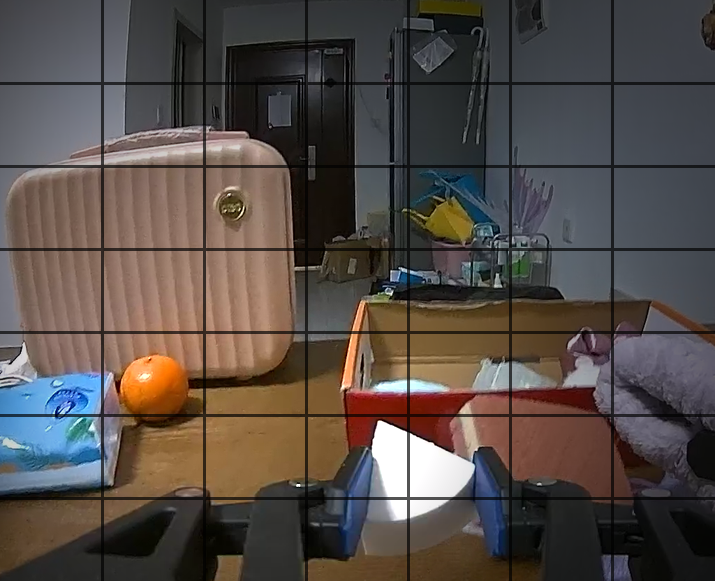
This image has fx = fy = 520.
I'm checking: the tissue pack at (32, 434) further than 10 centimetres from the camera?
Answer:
yes
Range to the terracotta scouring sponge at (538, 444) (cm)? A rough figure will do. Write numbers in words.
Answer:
twenty-six centimetres
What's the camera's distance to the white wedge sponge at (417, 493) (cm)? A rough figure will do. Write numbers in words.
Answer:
thirteen centimetres
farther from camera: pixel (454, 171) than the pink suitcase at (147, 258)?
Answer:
yes
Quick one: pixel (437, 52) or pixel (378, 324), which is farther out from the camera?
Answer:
pixel (437, 52)
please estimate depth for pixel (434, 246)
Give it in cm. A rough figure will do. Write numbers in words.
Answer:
two hundred eighty-seven centimetres
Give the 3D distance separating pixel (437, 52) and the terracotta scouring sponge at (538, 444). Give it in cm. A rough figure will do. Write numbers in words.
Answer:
two hundred ninety-seven centimetres
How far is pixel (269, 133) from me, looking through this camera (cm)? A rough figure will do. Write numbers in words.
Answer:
four hundred fifty-six centimetres
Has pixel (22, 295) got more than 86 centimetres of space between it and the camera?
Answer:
no
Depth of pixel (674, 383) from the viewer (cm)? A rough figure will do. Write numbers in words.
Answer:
seventeen centimetres
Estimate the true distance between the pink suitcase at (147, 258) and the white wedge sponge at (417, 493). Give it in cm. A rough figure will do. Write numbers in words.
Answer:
forty-one centimetres
